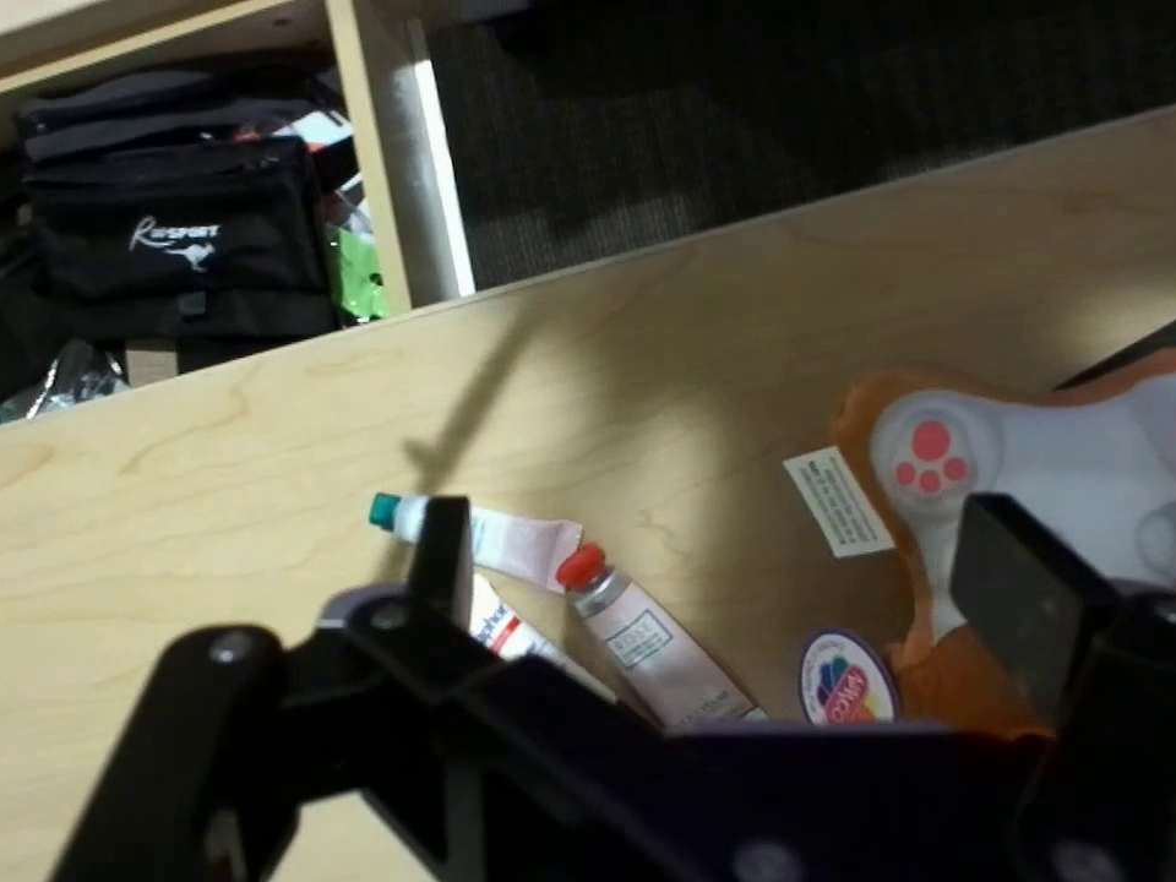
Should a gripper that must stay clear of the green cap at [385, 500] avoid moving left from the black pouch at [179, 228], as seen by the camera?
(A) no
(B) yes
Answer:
(A) no
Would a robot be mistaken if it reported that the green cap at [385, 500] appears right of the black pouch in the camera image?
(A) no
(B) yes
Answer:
(A) no
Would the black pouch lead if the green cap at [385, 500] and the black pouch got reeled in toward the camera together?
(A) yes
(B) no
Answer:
(B) no
